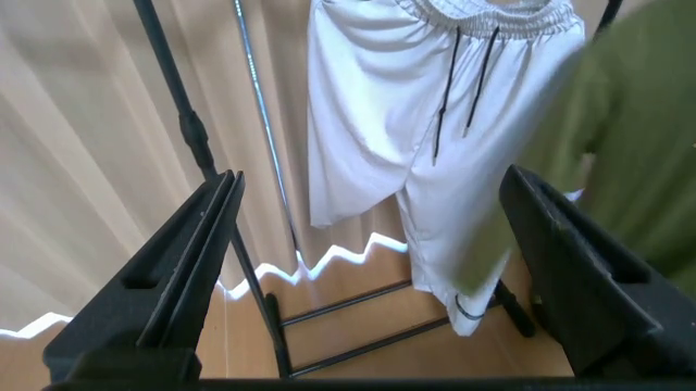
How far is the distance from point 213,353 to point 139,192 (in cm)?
52.6

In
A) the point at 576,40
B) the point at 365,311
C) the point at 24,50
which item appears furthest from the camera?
the point at 365,311

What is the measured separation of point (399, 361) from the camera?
103.4 cm

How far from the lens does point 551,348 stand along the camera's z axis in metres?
1.045

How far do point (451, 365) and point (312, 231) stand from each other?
56.9 centimetres

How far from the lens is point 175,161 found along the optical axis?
2.646 ft

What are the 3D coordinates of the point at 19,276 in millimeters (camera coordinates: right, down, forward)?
(-912, 228, 992)

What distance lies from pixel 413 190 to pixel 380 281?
63.7cm

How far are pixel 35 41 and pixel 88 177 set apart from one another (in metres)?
0.324

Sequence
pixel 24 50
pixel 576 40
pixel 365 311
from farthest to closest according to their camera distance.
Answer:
1. pixel 365 311
2. pixel 24 50
3. pixel 576 40

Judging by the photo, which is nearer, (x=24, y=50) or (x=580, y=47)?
(x=580, y=47)

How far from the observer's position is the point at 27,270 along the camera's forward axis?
0.988m

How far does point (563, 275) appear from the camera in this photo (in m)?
0.106

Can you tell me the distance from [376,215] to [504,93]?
2.419ft

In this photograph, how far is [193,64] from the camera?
691 millimetres

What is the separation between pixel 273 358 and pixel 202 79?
0.786 metres

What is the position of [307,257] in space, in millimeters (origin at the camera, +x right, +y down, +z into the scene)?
(-120, 209, 1195)

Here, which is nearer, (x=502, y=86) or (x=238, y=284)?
(x=502, y=86)

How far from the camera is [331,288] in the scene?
121.3 centimetres

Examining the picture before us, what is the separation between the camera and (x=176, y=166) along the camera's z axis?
0.818m

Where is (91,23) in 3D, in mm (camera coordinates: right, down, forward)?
(-416, -287, 583)

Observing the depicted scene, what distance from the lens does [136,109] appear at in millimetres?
709

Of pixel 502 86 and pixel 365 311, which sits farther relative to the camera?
pixel 365 311
